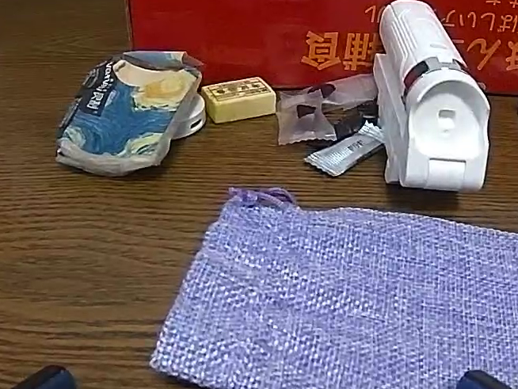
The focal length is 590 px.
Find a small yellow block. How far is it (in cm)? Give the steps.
Position in the image: (238, 99)
Edge pixels: (203, 106), (277, 94)
Apparent size = sqrt((277 - 203)^2 + (106 - 94)^2) = 75 px
True size ≈ 3.5 cm
Distance from the camera = focal length * true size / apparent size = 590 * 3.5 / 75 = 27.5 cm
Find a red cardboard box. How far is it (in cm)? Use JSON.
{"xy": [232, 15], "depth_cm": 27.7}
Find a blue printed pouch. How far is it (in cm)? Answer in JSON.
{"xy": [126, 115], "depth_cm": 24.1}
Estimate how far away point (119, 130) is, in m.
0.237
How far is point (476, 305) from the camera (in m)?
0.174
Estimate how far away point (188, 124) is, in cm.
25.8
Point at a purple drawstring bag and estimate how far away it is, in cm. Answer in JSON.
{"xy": [391, 325], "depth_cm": 16.6}
